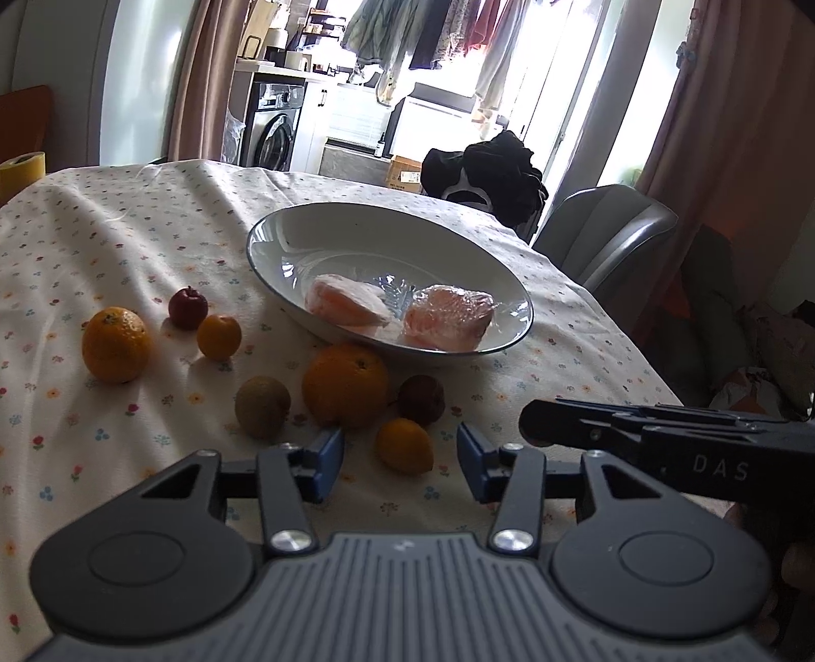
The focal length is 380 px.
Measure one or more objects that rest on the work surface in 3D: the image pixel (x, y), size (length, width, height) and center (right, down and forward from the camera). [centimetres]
1. small orange fruit: [401, 444]; [2.8, 1.6, 1.9]; [-0.1, 5.4, 16.7] cm
2. orange: [346, 385]; [3.8, 2.7, 3.4]; [-3.0, 3.0, 17.4] cm

